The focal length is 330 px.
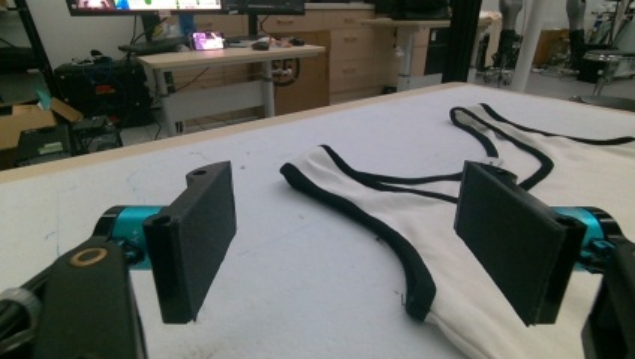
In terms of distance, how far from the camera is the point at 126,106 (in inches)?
86.12

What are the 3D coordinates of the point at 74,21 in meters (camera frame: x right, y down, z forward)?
(-1.526, -0.991, 2.020)

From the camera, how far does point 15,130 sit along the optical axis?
1513 millimetres

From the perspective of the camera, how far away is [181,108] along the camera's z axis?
1.708 metres

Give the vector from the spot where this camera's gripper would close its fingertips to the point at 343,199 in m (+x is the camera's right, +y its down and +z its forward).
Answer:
(0.010, 0.008, 0.131)

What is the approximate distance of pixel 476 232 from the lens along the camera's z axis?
0.097 metres

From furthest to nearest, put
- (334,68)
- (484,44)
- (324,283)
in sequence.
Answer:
(334,68)
(484,44)
(324,283)

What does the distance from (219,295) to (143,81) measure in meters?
2.438

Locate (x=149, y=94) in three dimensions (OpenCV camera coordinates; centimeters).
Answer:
(-117.6, -59.1, 225.4)

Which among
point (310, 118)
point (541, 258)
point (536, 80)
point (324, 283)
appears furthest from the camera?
point (536, 80)

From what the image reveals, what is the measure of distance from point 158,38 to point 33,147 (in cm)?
68.3

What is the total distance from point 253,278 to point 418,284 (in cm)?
9.0

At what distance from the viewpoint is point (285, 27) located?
224.6 centimetres

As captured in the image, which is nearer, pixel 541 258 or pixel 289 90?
pixel 541 258

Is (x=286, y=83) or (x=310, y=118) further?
(x=286, y=83)

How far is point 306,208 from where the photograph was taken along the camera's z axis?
24.6 centimetres

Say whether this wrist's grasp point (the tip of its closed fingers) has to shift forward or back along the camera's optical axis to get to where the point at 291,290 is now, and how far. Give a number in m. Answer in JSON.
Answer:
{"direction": "forward", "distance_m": 0.061}

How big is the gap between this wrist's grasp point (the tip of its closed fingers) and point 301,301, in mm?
80

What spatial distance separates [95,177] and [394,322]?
0.934 feet

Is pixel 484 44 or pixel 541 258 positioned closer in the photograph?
pixel 541 258

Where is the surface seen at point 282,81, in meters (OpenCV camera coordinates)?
(-0.233, -0.646, 2.140)

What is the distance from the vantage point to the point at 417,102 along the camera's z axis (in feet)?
1.701

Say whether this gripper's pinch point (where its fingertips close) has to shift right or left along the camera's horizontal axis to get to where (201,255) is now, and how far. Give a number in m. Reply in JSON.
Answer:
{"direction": "left", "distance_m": 0.038}

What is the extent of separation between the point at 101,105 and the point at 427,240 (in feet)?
8.046

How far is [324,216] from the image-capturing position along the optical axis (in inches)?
9.31

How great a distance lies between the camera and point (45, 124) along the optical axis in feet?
5.490

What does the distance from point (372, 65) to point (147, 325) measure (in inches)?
116.42
